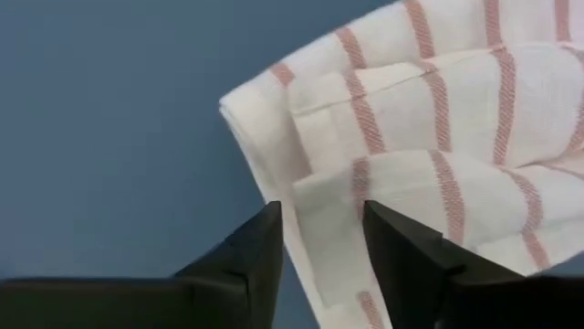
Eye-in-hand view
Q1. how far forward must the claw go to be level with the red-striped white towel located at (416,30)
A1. 0.039 m

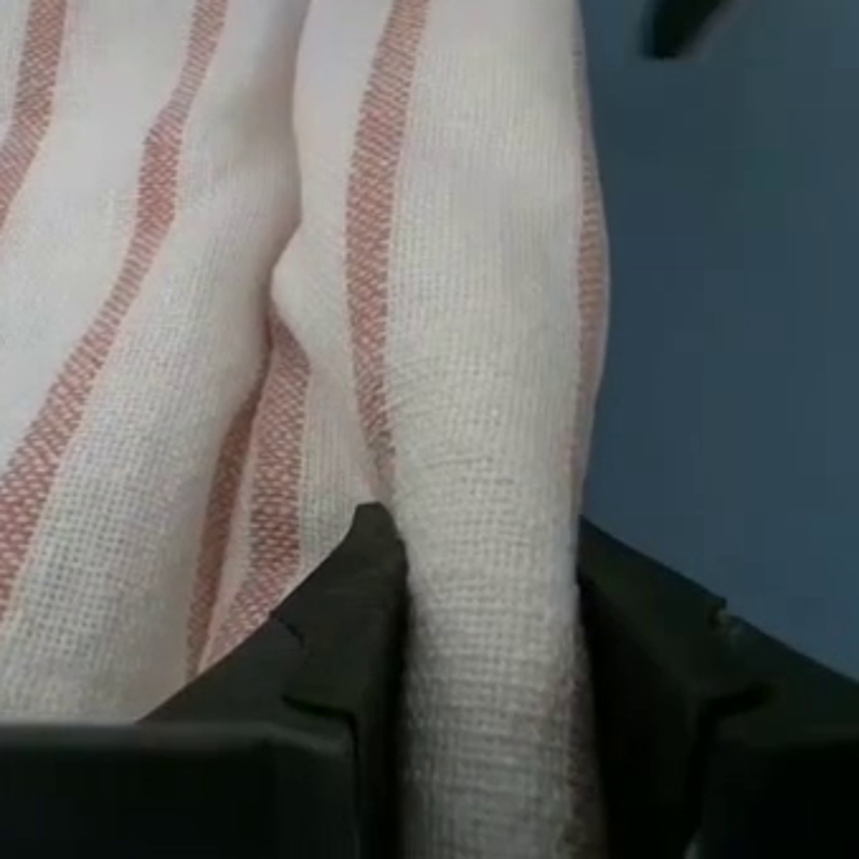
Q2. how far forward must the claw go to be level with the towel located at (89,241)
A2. 0.052 m

